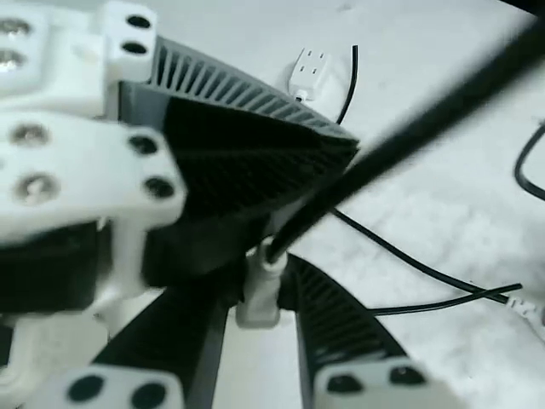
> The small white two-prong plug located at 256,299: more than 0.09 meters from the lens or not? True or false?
True.
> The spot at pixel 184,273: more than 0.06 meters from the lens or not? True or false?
True.
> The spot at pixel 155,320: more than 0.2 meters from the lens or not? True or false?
False.
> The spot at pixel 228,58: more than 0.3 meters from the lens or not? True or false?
True.
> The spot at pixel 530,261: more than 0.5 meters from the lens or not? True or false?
False.
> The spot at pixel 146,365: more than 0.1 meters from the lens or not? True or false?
False.
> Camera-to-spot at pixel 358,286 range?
0.260 meters.
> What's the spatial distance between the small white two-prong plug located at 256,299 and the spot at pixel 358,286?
0.155 meters.
